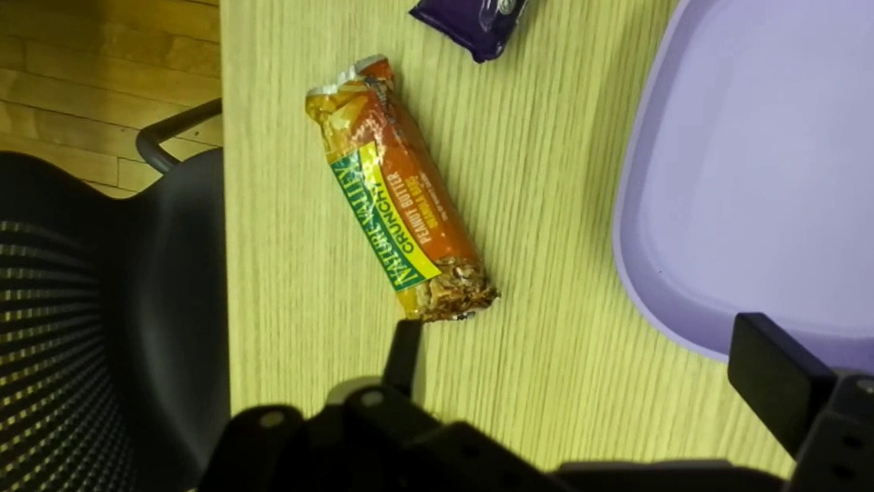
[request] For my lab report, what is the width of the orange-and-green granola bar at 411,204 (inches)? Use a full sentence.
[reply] The orange-and-green granola bar at 411,204 is roughly 1.7 in across.
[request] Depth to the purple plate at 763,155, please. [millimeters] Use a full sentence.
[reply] The purple plate at 763,155 appears at a camera distance of 253 mm.
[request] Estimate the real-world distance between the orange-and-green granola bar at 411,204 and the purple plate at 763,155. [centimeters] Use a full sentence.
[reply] In the real scene, the orange-and-green granola bar at 411,204 and the purple plate at 763,155 are separated by 15.8 cm, point to point.
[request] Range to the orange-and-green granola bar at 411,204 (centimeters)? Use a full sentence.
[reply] The range from the camera to the orange-and-green granola bar at 411,204 is 25.4 cm.
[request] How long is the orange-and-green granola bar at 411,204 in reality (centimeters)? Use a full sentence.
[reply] The estimated length of the orange-and-green granola bar at 411,204 is 12.1 cm.
